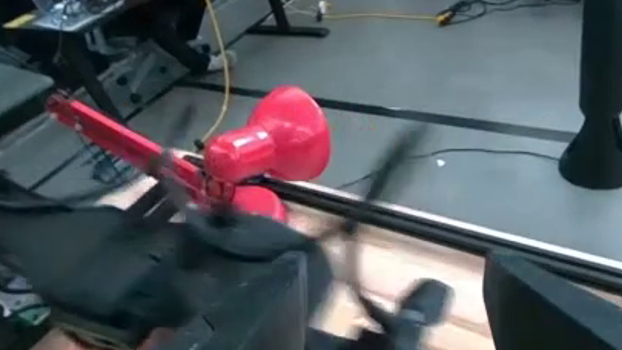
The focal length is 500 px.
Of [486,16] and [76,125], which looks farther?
[486,16]

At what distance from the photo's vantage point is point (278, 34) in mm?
3696

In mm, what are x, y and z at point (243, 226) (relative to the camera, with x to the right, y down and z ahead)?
(-32, 25, 246)

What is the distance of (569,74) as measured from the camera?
226.7 centimetres

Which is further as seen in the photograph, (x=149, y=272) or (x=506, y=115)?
(x=506, y=115)

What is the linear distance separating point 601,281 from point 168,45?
3.175m

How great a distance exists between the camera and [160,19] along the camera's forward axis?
125.02 inches

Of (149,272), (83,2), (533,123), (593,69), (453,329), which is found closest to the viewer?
(149,272)

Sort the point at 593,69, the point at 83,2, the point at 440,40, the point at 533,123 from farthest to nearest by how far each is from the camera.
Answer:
the point at 440,40 > the point at 83,2 > the point at 533,123 > the point at 593,69

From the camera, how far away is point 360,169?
2198mm

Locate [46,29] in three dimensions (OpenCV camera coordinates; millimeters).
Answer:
(-1223, -674, 2442)

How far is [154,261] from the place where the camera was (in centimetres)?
28.2

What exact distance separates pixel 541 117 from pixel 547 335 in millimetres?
2249

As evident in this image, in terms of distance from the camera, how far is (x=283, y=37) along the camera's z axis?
3.612 m

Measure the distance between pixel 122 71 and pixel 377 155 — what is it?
193.0 cm

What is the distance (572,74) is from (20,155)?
3.190m

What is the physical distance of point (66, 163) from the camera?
2956 millimetres

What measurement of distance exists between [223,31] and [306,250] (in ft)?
13.015

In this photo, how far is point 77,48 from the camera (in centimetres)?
255.9

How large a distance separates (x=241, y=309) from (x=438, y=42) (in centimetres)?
301.2

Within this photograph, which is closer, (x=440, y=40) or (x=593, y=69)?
(x=593, y=69)

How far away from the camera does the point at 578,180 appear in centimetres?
173.5

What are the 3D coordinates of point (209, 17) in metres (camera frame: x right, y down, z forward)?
(-0.761, -1.195, 3.906)
